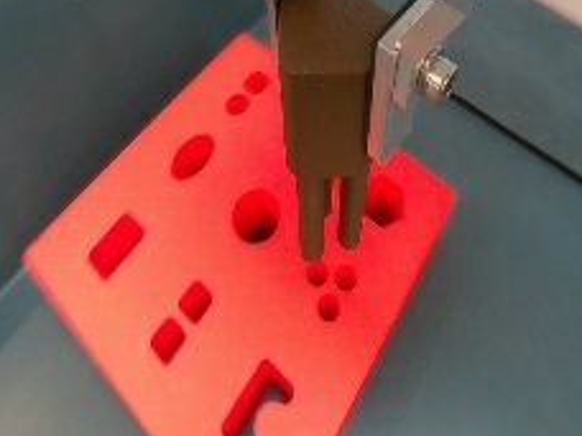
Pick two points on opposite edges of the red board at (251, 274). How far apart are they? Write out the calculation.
Real size ~ 22.5 cm
Edges: (124, 153), (364, 382)
Apparent size = sqrt((364 - 124)**2 + (382 - 153)**2) = 332 px
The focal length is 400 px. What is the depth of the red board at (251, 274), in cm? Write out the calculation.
Depth = focal length * real size / apparent size = 400 * 22.5 / 332 = 27.1 cm
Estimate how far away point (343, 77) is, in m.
0.12
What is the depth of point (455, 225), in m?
0.35
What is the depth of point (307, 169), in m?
0.15
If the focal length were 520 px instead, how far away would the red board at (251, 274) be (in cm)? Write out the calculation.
Depth = focal length * real size / apparent size = 520 * 22.5 / 332 = 35.2 cm
